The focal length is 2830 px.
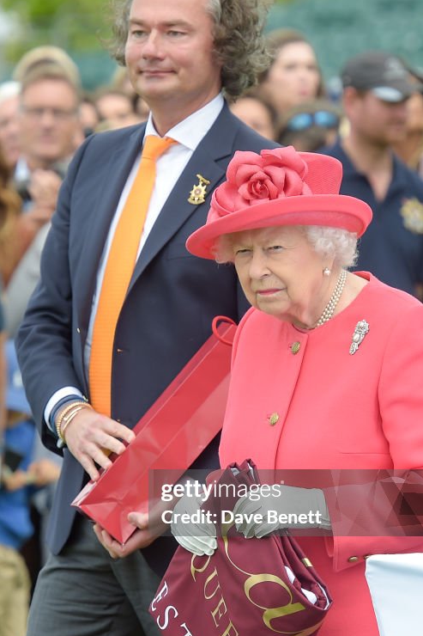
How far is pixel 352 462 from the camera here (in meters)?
5.93

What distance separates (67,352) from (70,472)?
0.38 meters

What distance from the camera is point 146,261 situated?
7.25 meters

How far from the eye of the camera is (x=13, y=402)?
12.5 metres

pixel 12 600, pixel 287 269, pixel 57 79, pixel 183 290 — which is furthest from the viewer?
pixel 57 79

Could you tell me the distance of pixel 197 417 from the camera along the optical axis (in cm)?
709

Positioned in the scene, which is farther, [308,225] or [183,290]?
[183,290]

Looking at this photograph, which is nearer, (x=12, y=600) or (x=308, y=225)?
(x=308, y=225)

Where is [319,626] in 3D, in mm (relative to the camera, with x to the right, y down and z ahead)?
(219, 622, 5715)

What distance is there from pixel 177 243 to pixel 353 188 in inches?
178

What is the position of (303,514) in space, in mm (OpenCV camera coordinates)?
(187, 399, 5749)

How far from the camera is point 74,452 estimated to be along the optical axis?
7.21 meters

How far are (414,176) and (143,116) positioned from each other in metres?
3.08

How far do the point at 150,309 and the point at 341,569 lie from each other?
163 cm

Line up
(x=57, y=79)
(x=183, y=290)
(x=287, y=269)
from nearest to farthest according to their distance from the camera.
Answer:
(x=287, y=269) → (x=183, y=290) → (x=57, y=79)

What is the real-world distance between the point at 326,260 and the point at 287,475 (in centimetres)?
48

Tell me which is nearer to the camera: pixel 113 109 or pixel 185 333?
pixel 185 333

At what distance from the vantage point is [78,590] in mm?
7393

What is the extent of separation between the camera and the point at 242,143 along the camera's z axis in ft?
24.7

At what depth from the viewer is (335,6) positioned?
4858cm

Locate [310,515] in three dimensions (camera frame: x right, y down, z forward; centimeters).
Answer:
(20, 40, 576)

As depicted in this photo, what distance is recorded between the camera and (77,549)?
294 inches

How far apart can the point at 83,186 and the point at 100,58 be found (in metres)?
42.9
